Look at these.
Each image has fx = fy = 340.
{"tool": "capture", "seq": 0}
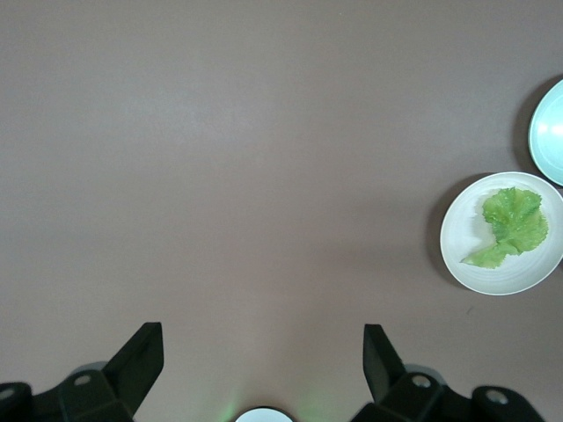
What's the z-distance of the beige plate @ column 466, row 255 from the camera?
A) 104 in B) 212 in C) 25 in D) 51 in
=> C
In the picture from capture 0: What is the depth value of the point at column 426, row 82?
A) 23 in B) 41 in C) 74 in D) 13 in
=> A
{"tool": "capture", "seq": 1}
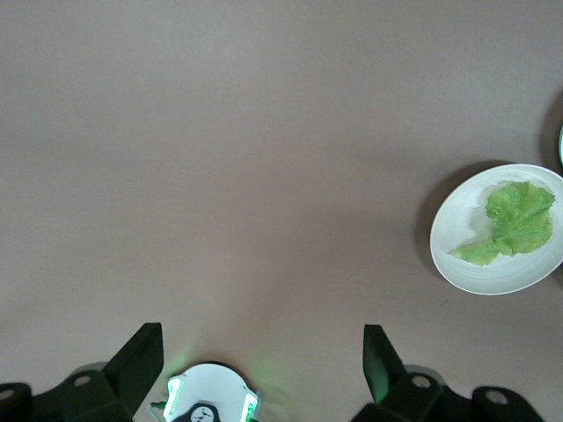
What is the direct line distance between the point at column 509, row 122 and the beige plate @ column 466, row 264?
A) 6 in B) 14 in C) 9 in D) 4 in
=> C
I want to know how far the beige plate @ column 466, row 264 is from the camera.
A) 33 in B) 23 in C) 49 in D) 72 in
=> B
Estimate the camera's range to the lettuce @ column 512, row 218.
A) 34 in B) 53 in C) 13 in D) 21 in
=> D
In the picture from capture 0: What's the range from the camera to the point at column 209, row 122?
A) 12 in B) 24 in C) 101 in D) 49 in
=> B
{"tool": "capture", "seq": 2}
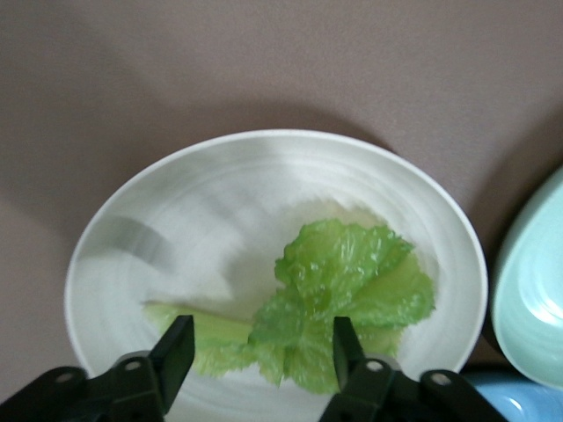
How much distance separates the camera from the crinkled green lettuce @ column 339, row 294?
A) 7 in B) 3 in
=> A
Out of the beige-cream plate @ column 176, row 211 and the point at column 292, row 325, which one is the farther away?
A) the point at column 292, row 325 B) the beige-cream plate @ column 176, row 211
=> A
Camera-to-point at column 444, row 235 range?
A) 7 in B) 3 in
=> A
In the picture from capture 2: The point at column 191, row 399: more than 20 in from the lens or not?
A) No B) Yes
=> A
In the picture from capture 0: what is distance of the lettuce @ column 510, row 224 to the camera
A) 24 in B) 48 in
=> A
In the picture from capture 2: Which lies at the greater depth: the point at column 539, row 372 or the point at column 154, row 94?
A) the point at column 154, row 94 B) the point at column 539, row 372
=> B
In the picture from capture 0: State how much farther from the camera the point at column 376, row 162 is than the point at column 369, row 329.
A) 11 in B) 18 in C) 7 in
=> B
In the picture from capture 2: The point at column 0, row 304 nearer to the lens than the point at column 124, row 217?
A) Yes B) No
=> B
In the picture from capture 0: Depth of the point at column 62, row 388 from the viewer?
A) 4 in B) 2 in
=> A
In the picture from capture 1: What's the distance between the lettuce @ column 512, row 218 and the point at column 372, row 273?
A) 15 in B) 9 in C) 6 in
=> B
